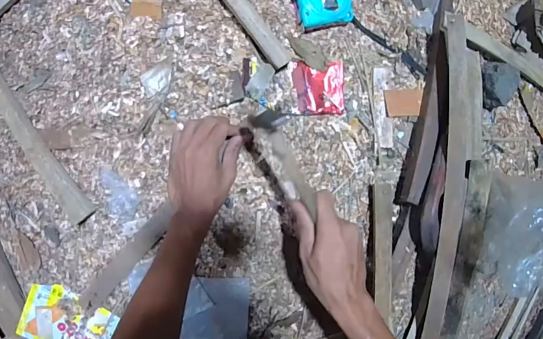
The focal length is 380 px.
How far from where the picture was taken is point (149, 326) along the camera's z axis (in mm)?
292

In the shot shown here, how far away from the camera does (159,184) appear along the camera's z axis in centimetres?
47.0

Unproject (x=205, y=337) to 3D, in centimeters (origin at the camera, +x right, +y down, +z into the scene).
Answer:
(-9.0, 23.4, 48.1)

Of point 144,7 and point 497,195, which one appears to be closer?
point 144,7

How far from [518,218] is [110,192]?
1.593 feet

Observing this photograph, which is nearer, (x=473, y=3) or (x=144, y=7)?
(x=144, y=7)

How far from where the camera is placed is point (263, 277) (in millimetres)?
500

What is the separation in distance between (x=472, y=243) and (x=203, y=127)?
1.267 ft

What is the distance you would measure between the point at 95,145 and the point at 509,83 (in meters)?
0.604

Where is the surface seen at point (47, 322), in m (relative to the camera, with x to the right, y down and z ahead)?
(-0.320, 0.222, 0.439)

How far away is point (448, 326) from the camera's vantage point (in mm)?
467

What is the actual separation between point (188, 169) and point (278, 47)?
0.617ft

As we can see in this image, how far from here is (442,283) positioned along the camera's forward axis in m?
0.471

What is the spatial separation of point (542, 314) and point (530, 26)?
1.823 ft

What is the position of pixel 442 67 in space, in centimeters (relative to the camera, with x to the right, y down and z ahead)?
(24.6, -14.6, 48.4)

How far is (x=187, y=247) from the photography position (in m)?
0.380

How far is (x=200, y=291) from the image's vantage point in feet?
1.578

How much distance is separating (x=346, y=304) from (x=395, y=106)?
28.2cm

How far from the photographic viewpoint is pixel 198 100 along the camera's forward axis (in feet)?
1.518

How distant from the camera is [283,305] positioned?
1.654ft
